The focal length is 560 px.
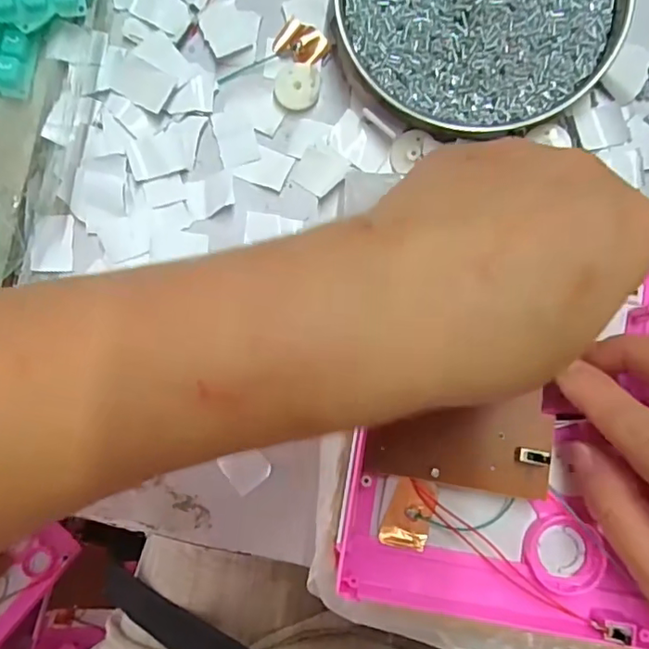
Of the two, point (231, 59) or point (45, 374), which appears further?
point (231, 59)

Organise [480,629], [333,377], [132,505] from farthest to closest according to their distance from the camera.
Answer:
[132,505] > [480,629] > [333,377]

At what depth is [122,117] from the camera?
28.5 cm

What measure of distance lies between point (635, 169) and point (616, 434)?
0.14 m

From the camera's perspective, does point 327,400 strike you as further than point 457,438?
No

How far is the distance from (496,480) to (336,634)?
0.537 feet

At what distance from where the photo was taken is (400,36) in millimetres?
277

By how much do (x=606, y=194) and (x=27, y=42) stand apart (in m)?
0.28

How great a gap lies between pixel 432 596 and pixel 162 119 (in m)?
0.26

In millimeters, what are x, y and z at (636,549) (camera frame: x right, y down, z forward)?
(112, 81, 201)

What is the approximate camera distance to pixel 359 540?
0.23m

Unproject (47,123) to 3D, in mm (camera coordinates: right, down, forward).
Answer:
(-142, -103, 286)

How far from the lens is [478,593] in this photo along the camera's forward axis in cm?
23.1

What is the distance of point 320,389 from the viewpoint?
12.7 centimetres

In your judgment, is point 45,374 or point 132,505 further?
point 132,505

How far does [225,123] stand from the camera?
0.29m

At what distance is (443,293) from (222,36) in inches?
8.74

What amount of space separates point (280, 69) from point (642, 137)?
184 millimetres

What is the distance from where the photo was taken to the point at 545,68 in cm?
26.2

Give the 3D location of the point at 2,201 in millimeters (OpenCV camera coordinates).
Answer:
(-164, -62, 284)

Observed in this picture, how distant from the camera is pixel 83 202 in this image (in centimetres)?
28.4

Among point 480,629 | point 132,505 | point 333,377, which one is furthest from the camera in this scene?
point 132,505

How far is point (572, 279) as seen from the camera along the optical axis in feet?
0.48
